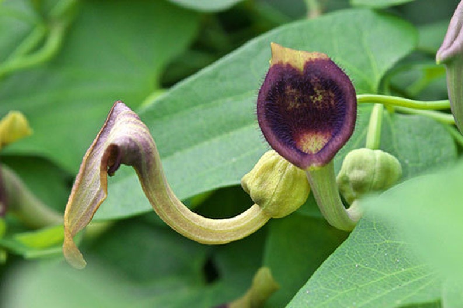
Prompt: Camera-wise, the large green leaf near (227, 103) or the curved flower tube near (154, 185), which is closer?
Response: the curved flower tube

